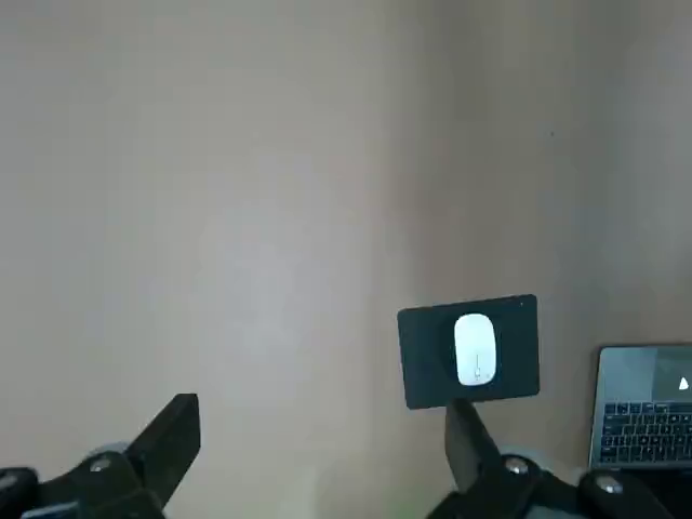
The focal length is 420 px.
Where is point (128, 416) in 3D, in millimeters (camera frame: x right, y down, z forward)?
(-345, 238, 654)

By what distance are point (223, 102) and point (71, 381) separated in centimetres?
48.3

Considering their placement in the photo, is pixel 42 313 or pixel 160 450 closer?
pixel 160 450

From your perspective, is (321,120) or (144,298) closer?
(321,120)

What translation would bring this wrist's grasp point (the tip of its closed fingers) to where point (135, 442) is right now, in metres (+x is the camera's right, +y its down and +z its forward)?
(-0.047, -0.005, -0.048)

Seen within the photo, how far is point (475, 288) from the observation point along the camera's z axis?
2.022ft

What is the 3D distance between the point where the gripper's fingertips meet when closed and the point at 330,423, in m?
0.54

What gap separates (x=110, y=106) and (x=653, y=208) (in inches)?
30.47

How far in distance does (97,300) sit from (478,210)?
0.57m

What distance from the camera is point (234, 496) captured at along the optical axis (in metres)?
0.68

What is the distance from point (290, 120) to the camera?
572 millimetres

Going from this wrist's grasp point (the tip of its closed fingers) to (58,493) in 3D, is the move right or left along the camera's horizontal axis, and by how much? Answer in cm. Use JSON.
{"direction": "left", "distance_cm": 5.7}

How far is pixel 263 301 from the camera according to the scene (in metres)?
0.62

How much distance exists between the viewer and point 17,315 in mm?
624

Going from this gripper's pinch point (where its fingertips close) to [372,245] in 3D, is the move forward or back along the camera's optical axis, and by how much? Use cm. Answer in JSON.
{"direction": "forward", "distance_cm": 44.9}

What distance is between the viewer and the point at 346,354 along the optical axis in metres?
0.64

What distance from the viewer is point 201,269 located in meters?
0.61

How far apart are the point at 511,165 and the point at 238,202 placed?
387mm

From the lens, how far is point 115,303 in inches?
24.42

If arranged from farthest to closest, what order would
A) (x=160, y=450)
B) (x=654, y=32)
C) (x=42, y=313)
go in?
1. (x=42, y=313)
2. (x=654, y=32)
3. (x=160, y=450)

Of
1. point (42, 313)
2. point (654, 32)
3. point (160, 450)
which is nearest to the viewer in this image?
point (160, 450)

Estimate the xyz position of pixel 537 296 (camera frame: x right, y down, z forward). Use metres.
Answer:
(0.281, 0.046, 0.619)

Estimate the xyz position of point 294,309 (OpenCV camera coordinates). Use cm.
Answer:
(-7.9, 6.6, 62.2)

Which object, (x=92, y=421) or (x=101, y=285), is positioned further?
(x=92, y=421)

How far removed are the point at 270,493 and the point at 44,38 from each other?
2.426ft

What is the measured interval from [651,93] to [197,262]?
2.210 feet

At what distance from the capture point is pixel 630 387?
0.64 metres
